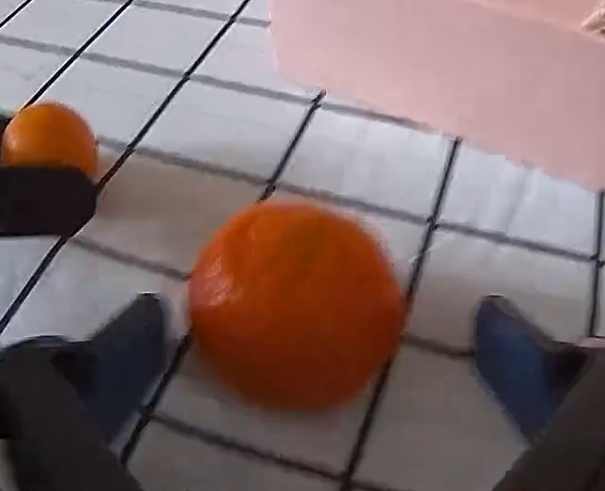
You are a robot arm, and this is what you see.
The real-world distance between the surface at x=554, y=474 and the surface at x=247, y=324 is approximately 81mm.
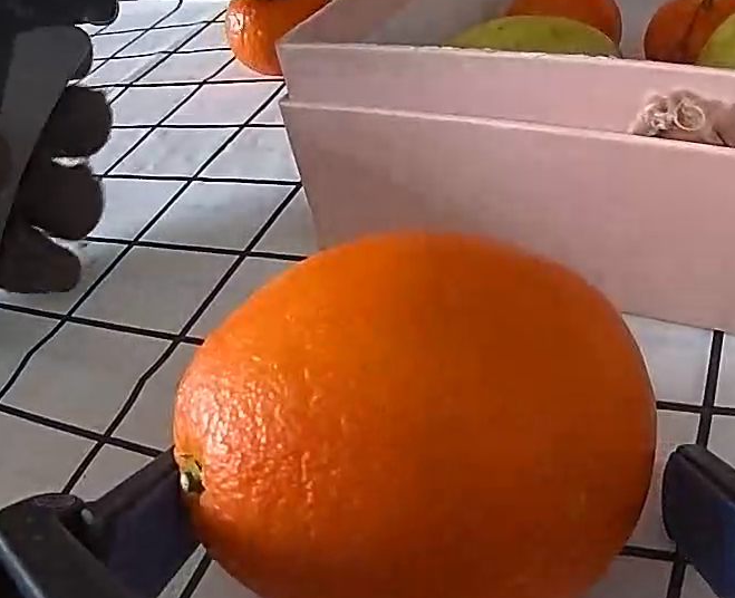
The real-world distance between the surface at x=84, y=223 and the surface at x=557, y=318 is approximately 195mm.
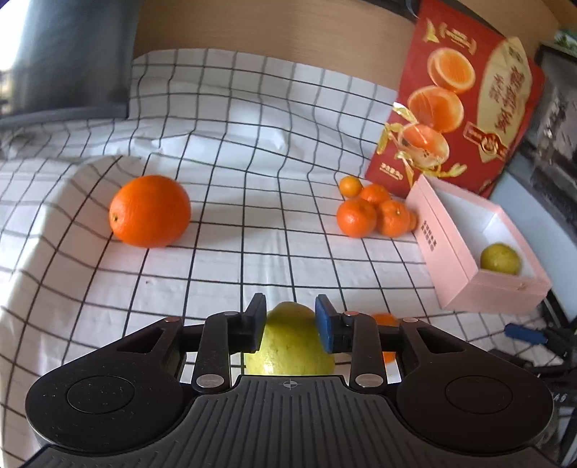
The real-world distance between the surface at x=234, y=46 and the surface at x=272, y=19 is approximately 73mm.
